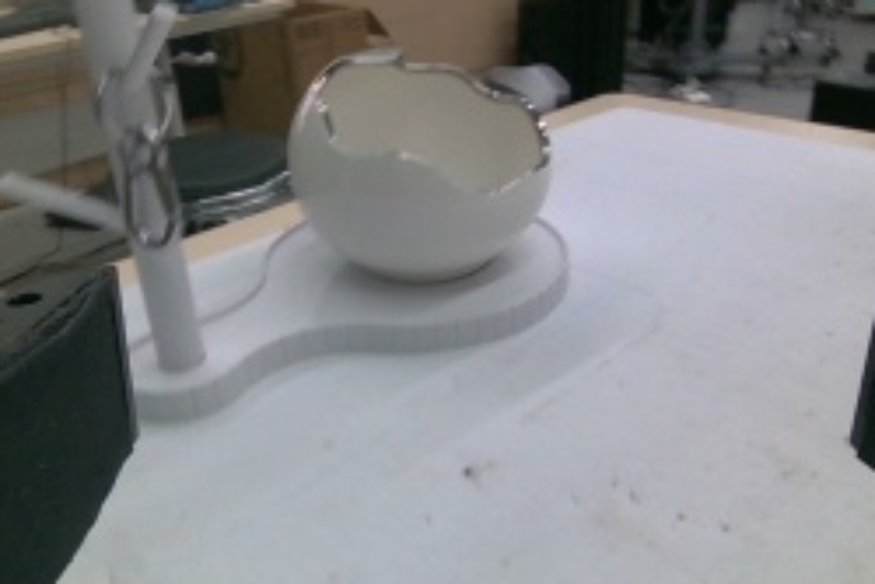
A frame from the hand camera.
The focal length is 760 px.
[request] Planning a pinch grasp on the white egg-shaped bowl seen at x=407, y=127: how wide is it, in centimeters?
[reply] Best guess: 12.5 centimeters.
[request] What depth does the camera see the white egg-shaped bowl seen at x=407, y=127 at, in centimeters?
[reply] Somewhere near 43.1 centimeters.
